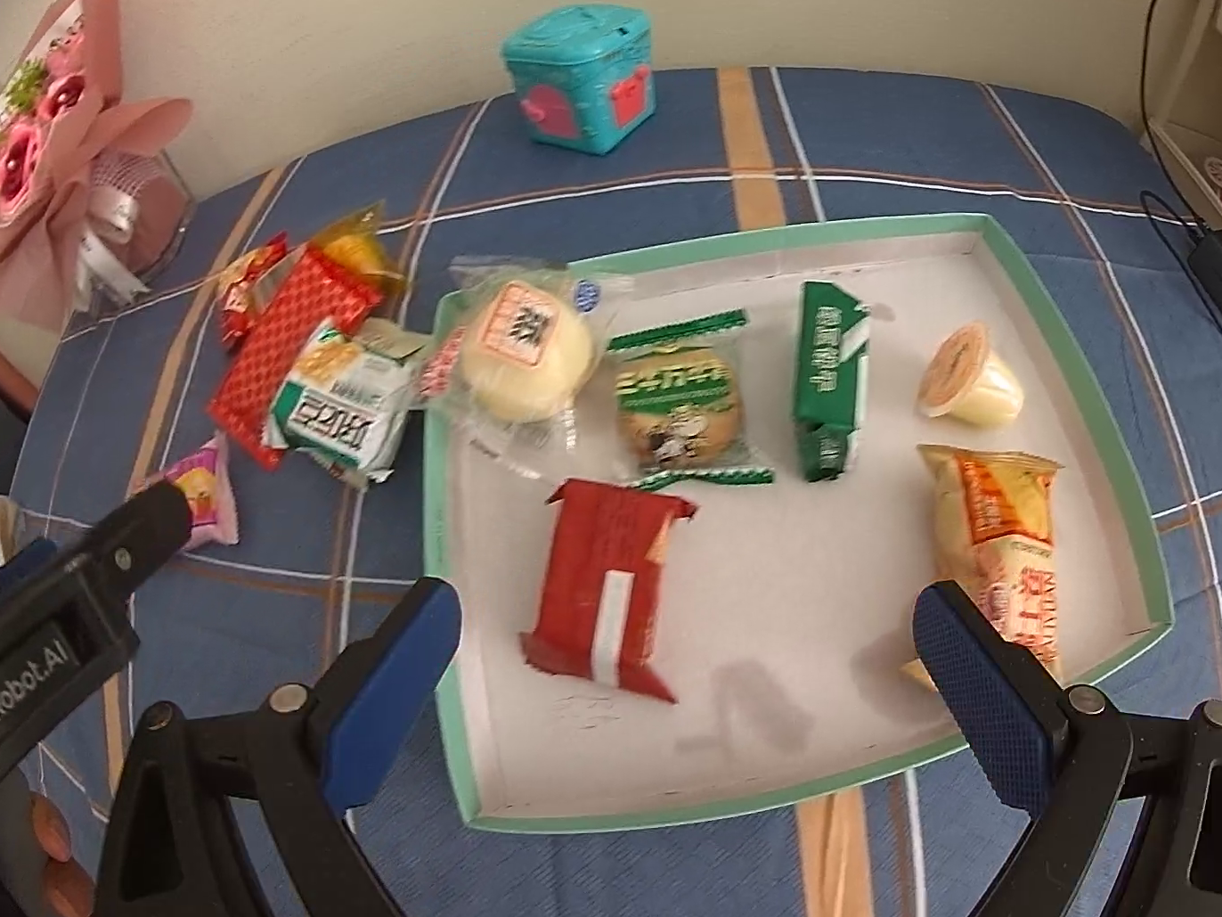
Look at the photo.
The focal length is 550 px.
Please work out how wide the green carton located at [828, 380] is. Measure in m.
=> 0.026 m
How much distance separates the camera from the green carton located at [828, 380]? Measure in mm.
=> 189 mm
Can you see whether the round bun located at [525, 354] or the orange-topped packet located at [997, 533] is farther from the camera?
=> The round bun
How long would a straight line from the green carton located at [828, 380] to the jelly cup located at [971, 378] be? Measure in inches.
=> 2.5 in
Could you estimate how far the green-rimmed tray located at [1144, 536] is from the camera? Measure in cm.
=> 17.0 cm
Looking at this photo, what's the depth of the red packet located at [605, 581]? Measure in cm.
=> 17.9 cm
